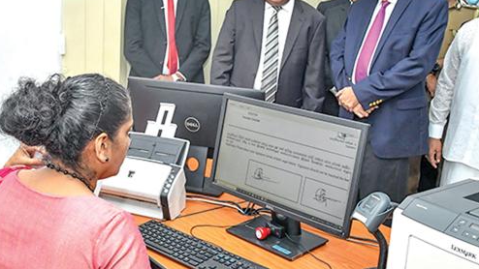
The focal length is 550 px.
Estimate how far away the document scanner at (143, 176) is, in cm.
181.7
